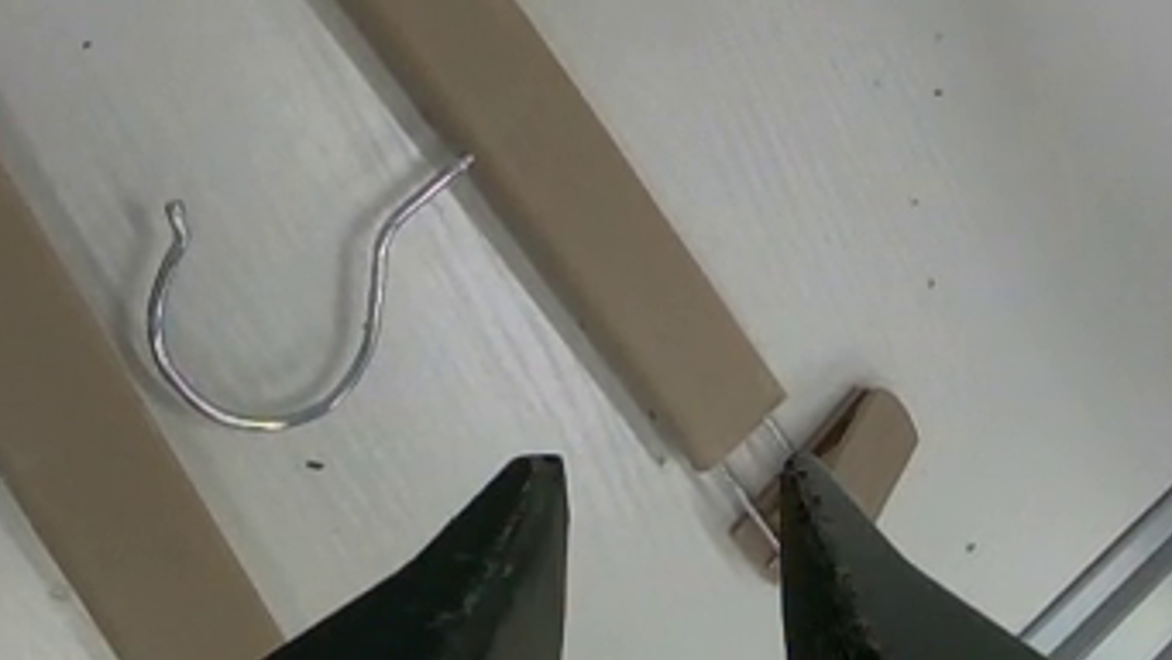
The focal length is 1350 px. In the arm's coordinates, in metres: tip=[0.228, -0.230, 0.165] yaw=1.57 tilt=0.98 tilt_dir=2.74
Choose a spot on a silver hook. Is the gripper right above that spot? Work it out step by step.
Silver hook: pixel (204, 403)
Spot straight below the gripper: (307, 410)
Offset right in the picture: about -0.022 m
Offset up in the picture: about 0.002 m
Picture right, in the arm's axes = (cos(yaw), sin(yaw)) = (cos(1.57), sin(1.57)) = (0.001, 1.000)
Picture up, in the arm's axes = (-sin(yaw), cos(yaw)) = (-1.000, 0.001)
Move = offset right * picture right + offset up * picture up = -0.022 * (0.001, 1.000) + 0.002 * (-1.000, 0.001) = (-0.002, -0.022) m
Goal = tip + move = (0.228, -0.230) + (-0.002, -0.022) = (0.226, -0.252) m
Length of the move = sqrt((-0.002)^2 + (-0.022)^2) = 0.022 m
Lined up (within 0.02 m)? 0.022 >= 0.02, so no
